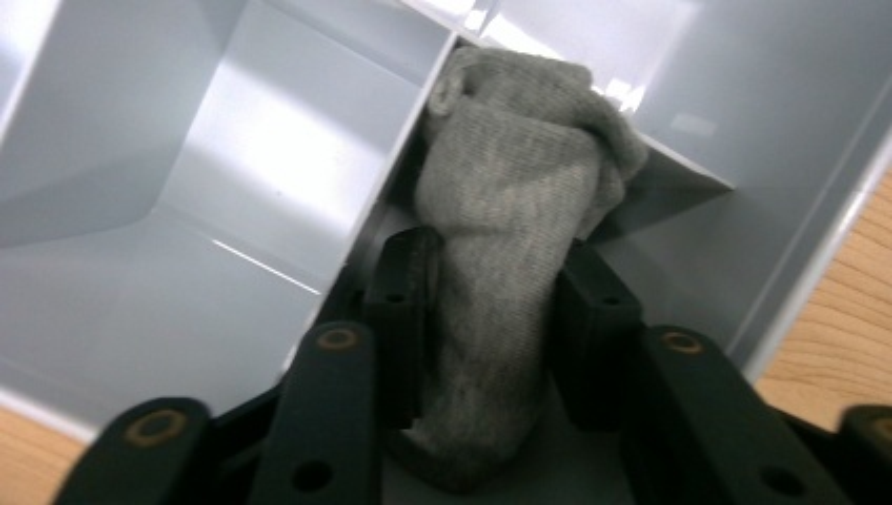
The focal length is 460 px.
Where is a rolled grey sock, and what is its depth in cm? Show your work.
Location: (510, 211)
Edges: (405, 445), (563, 65)
Size in pixels = √((563 − 405)² + (445 − 65)²) = 412 px
Physical size ≈ 7.1 cm
Depth = focal length × physical size ÷ size in pixels = 460 × 7.1 ÷ 412 = 7.9 cm
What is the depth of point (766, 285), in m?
0.068
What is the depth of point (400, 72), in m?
0.125
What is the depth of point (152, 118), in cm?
11.2
